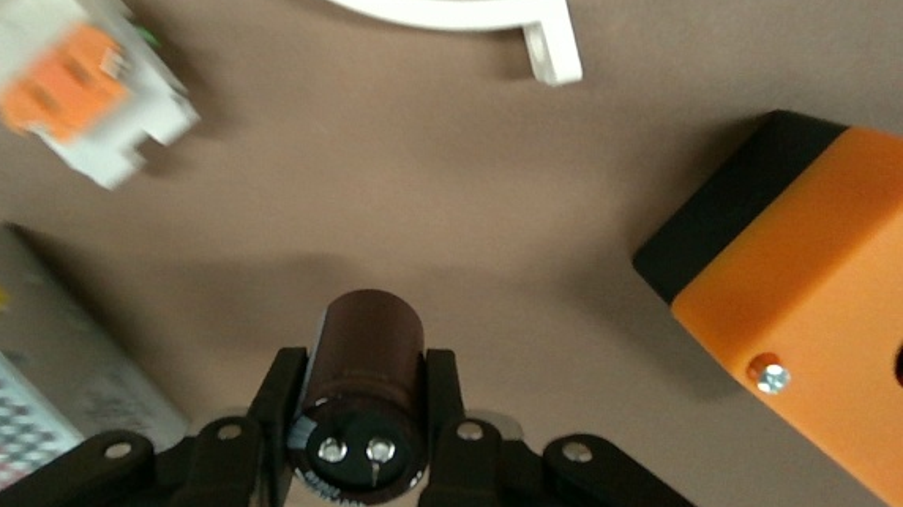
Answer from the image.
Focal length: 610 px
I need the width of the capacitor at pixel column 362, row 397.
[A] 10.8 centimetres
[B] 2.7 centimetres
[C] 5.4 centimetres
B

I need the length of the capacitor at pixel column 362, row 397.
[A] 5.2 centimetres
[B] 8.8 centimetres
A

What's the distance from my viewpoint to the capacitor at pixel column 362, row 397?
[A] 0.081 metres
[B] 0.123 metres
B

